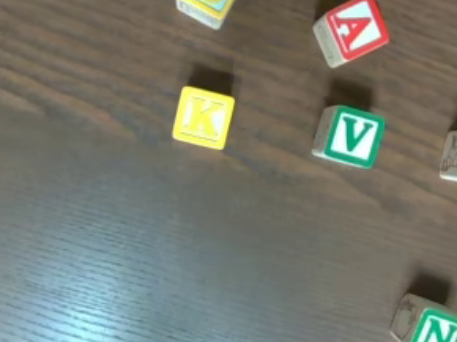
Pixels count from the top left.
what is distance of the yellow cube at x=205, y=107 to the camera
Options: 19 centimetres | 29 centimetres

29 centimetres

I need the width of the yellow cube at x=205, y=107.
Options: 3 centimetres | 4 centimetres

3 centimetres

